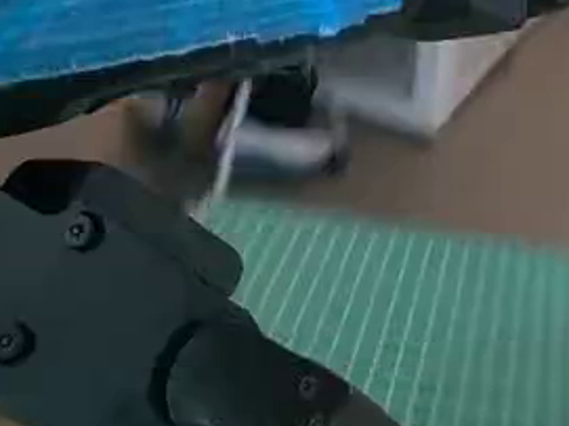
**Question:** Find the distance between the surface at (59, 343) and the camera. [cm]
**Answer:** 8.5 centimeters.

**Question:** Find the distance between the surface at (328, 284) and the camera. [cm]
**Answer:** 40.6 centimeters.

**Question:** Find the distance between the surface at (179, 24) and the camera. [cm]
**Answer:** 6.7 centimeters.

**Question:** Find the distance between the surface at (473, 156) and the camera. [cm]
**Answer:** 149.4 centimeters.

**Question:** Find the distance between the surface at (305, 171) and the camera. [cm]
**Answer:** 146.0 centimeters.

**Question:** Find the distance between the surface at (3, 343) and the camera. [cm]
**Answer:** 8.2 centimeters.

